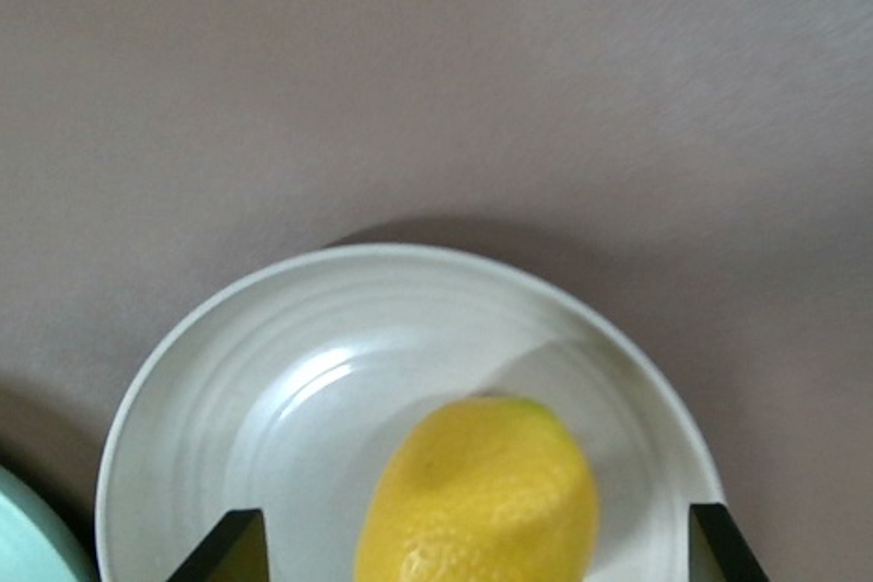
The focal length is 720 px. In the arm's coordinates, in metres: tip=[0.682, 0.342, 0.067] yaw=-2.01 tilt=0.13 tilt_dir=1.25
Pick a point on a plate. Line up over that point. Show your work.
Plate: at (273, 404)
Where the gripper would land: (499, 466)
Offset right in the image ~ -0.080 m
Offset up in the image ~ 0.001 m
Image right, in the arm's axes = (cos(yaw), sin(yaw)) = (cos(-2.01), sin(-2.01)) = (-0.425, -0.905)
Image up, in the arm's axes = (-sin(yaw), cos(yaw)) = (0.905, -0.425)
Move = offset right * image right + offset up * image up = -0.080 * (-0.425, -0.905) + 0.001 * (0.905, -0.425) = (0.035, 0.072) m
New position = tip + move = (0.682, 0.342) + (0.035, 0.072) = (0.717, 0.414) m
Length of the move = sqrt(0.035**2 + 0.072**2) = 0.080 m
Lined up already (within 0.02 m)? 0.080 >= 0.02, so no
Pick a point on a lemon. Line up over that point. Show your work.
Lemon: at (479, 531)
Where the gripper would land: (499, 466)
Offset right in the image ~ -0.003 m
Offset up in the image ~ -0.012 m
Image right, in the arm's axes = (cos(yaw), sin(yaw)) = (cos(-2.01), sin(-2.01)) = (-0.425, -0.905)
Image up, in the arm's axes = (-sin(yaw), cos(yaw)) = (0.905, -0.425)
Move = offset right * image right + offset up * image up = -0.003 * (-0.425, -0.905) + (-0.012) * (0.905, -0.425) = (-0.010, 0.008) m
New position = tip + move = (0.682, 0.342) + (-0.010, 0.008) = (0.672, 0.350) m
Length of the move = sqrt((-0.010)**2 + 0.008**2) = 0.013 m
Lined up already (within 0.02 m)? 0.013 < 0.02, so yes
